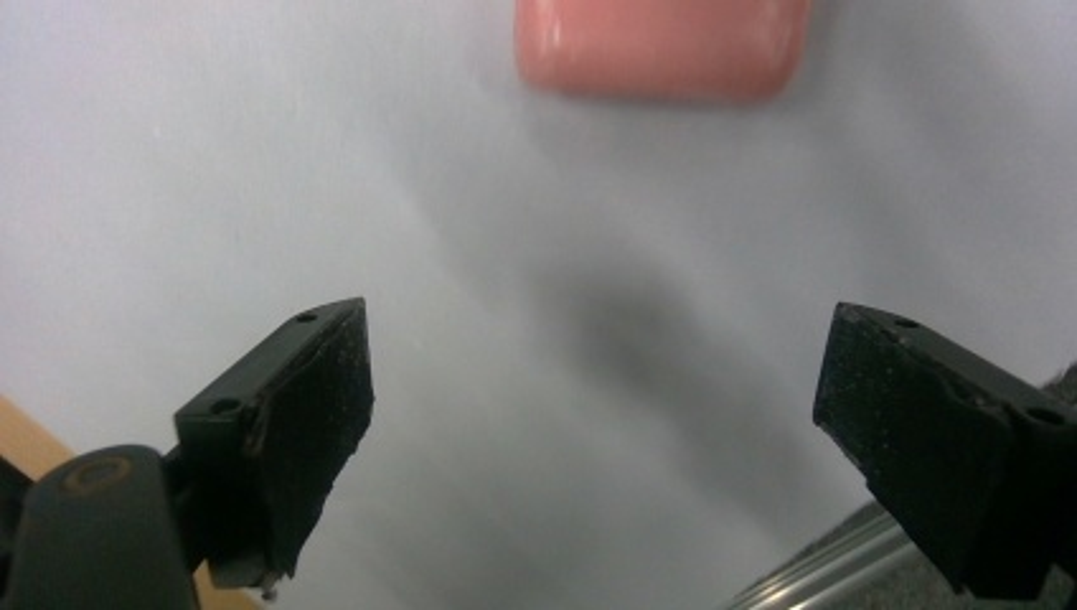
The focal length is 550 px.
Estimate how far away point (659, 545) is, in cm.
16.3
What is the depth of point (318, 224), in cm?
14.1
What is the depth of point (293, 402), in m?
0.067
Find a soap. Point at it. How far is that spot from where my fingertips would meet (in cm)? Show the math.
Where the fingertips would meet: at (581, 336), depth ≈ 11.2 cm
Soap: at (661, 44), depth ≈ 9.6 cm
Forward = object depth - fingertip depth = 9.6 - 11.2 = -1.6 cm
Right of the fingertips ≈ 1.3 cm
Down from the fingertips ≈ -5.2 cm
Total distance = √(forward² + right² + down²) = √((-1.6)² + 1.3² + (-5.2)²) = 5.6 cm
